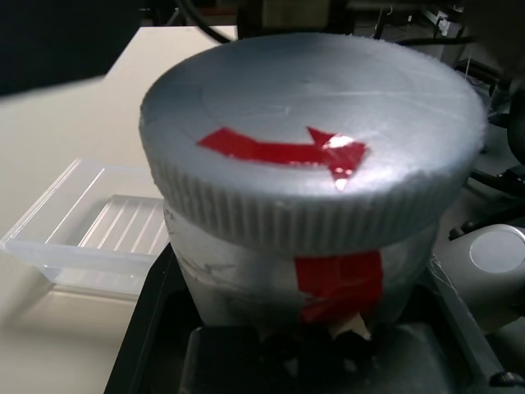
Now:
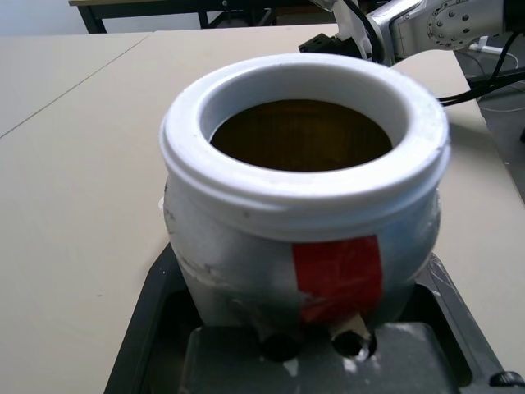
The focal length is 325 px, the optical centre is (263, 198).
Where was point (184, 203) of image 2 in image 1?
moved
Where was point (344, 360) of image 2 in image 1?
on the gripper
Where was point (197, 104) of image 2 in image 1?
moved
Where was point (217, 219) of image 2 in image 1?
moved
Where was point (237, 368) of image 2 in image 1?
on the gripper
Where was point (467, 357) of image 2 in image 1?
on the gripper
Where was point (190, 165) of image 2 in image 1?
moved
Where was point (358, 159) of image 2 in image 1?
moved
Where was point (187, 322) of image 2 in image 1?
on the gripper
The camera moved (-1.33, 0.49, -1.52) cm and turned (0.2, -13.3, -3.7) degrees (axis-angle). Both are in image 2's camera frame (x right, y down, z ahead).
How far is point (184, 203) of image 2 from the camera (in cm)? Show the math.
In image 1: it moved, so can't triangulate
Depth ≈ 6.2 cm
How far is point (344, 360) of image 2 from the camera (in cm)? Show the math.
In image 1: it moves with the camera, so can't triangulate
Depth ≈ 5.8 cm
